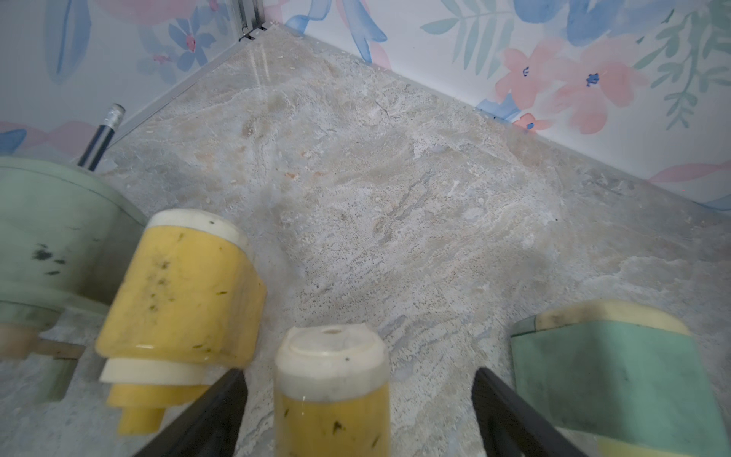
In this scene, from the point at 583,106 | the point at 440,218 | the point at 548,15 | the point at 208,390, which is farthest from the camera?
the point at 583,106

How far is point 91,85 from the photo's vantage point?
262mm

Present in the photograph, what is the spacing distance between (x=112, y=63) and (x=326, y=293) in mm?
326

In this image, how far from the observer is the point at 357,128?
28.1 cm

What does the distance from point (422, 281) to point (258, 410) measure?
0.140 meters

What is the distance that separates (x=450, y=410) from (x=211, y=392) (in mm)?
154

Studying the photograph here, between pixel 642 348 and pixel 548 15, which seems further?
pixel 548 15

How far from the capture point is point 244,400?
91mm

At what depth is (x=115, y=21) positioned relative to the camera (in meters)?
0.258

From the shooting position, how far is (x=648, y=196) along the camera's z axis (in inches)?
11.51

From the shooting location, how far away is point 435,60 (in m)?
0.332

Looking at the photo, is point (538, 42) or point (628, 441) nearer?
point (628, 441)

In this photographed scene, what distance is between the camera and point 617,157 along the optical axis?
1.063 ft

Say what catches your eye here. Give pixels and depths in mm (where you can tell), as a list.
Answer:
- pencil (100, 136): 156 mm
- pale green sharpener (51, 245)
- capped yellow sharpener (331, 399): 89 mm

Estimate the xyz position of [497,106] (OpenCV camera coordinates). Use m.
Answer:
(0.183, -0.157, 0.339)

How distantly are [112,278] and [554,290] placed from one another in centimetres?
31.3

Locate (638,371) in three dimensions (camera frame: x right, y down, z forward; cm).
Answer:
(12.9, 6.0, 11.8)

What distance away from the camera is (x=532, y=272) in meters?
0.227
